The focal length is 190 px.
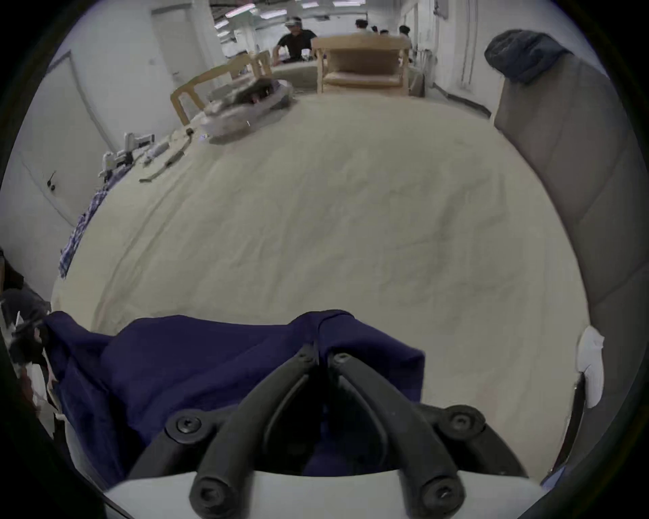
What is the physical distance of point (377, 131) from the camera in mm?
318

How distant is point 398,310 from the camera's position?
16.5cm

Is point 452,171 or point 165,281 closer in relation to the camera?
point 165,281

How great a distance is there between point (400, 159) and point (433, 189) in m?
0.079

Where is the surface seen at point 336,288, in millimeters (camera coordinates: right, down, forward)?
(11, 27, 181)

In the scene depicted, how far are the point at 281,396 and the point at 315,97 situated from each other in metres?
0.711

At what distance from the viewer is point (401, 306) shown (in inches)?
6.55

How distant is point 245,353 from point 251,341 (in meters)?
0.014

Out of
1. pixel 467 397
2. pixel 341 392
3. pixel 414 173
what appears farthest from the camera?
pixel 414 173

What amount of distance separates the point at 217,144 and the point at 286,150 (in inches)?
9.31

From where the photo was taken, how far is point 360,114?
1.209ft

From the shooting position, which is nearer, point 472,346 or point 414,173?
point 472,346

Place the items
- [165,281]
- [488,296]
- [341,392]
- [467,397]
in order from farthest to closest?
[165,281], [488,296], [467,397], [341,392]

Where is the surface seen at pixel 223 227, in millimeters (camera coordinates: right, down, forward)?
(-134, -44, 233)

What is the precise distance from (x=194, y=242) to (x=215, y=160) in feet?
0.726

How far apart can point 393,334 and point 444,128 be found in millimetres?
477

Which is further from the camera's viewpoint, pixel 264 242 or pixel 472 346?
pixel 264 242

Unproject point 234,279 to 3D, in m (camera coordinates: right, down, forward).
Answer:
(-0.099, 0.021, 0.196)

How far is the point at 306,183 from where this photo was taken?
0.253 meters

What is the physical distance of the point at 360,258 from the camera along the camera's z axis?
19.3 cm

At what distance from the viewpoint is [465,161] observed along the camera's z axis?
264 mm

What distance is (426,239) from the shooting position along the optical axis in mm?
196

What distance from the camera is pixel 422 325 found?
0.510 feet
